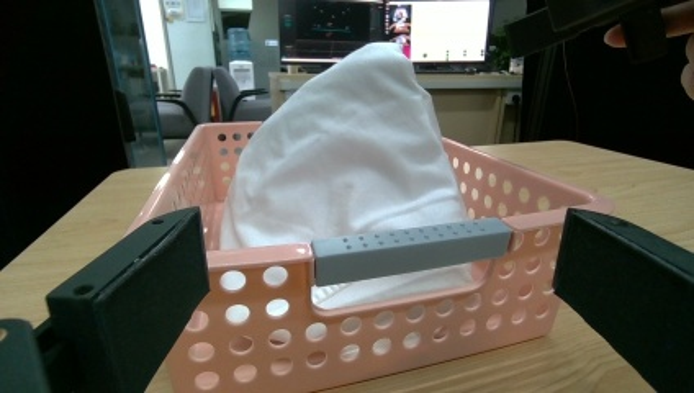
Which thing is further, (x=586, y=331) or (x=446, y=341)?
(x=586, y=331)

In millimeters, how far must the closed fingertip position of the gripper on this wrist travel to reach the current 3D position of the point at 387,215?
79

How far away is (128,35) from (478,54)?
1.555 metres

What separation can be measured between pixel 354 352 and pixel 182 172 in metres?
0.152

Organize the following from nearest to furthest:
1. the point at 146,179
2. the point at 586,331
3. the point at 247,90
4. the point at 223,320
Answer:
the point at 223,320, the point at 586,331, the point at 146,179, the point at 247,90

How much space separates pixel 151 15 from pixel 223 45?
826 millimetres

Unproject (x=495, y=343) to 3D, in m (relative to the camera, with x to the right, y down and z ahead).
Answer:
(0.078, 0.077, 0.187)

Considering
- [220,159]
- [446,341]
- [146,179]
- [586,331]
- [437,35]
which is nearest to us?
[446,341]

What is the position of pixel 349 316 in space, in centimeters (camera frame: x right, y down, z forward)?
(0.1, 5.0, 14.7)

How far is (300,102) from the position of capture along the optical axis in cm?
23.0

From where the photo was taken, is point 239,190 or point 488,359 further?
point 239,190

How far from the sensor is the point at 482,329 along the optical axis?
17.8 cm

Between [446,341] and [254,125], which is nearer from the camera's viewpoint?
[446,341]

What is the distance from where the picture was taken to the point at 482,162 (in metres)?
0.252

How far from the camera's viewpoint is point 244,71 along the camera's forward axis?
389.3cm

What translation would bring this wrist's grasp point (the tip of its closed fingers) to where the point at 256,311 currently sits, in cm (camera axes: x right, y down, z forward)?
(-4.4, 3.7, 2.2)

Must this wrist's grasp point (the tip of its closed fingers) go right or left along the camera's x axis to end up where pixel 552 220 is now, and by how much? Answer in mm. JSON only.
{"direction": "right", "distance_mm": 79}

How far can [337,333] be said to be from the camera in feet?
0.499

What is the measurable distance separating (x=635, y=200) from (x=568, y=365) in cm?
31.4

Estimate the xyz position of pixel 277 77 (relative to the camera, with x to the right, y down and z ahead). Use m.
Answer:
(-0.315, -0.538, 1.604)

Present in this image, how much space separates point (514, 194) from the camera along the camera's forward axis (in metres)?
0.222

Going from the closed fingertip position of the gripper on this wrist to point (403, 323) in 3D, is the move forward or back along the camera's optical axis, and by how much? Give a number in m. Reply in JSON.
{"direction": "forward", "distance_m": 0.048}

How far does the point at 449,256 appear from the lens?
13.7cm

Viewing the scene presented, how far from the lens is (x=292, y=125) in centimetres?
23.0

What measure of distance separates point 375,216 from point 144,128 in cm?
164.4

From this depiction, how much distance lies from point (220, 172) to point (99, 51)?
1.017 meters

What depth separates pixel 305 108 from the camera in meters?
0.227
